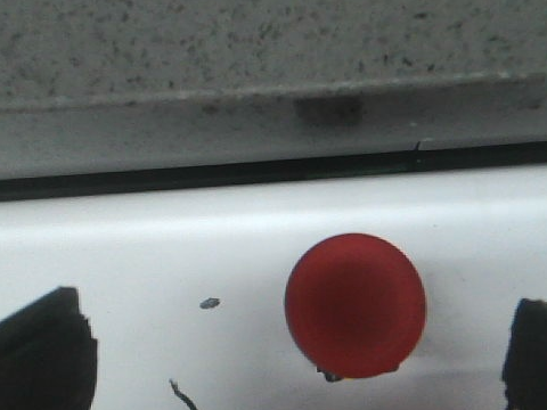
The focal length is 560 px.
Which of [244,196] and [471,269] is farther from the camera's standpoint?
[244,196]

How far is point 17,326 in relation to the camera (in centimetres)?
7.8

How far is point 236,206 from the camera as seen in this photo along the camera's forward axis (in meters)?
0.240

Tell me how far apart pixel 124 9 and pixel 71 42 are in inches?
0.68

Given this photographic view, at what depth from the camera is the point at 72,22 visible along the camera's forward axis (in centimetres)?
16.0

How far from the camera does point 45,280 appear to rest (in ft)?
0.783

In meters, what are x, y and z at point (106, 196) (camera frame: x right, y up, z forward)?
(-0.072, 0.004, 0.248)

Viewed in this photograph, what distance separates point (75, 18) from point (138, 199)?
0.323 ft

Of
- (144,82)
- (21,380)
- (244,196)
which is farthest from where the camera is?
(244,196)

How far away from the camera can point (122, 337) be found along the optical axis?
0.748 feet

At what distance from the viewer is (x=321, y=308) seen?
150mm

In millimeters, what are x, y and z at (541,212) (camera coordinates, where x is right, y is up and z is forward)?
(110, -3, 225)

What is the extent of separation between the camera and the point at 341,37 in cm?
15.0

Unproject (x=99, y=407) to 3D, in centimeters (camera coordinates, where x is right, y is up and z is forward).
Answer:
(-6.7, -7.8, 22.1)

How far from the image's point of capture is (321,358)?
146 millimetres

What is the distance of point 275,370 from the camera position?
21.6 centimetres

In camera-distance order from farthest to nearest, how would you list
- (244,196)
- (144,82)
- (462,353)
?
1. (244,196)
2. (462,353)
3. (144,82)

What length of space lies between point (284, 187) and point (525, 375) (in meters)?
0.160

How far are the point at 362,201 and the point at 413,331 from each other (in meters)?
0.095

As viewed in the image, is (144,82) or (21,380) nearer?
(21,380)

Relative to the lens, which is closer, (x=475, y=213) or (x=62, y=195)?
(x=475, y=213)

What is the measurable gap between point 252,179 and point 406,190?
0.217ft
